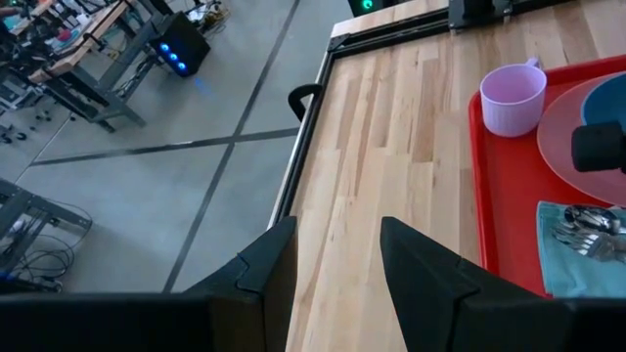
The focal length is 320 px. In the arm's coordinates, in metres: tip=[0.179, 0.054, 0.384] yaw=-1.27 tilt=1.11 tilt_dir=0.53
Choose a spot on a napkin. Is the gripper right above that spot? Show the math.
Napkin: pixel (579, 277)
Going straight down, the gripper lands: below the image
Offset right in the image ≈ 0.169 m
Offset up in the image ≈ 0.100 m
Image right, in the arm's axes = (cos(yaw), sin(yaw)) = (cos(-1.27), sin(-1.27)) = (0.296, -0.955)
Image up, in the arm's axes = (-sin(yaw), cos(yaw)) = (0.955, 0.296)
Move = offset right × image right + offset up × image up = 0.169 × (0.296, -0.955) + 0.100 × (0.955, 0.296) = (0.146, -0.132) m
Goal = tip + move = (0.179, 0.054) + (0.146, -0.132) = (0.325, -0.078) m
Length of the move = √(0.146² + (-0.132)²) = 0.197 m
Lined up (within 0.02 m)? 0.197 ≥ 0.02, so no
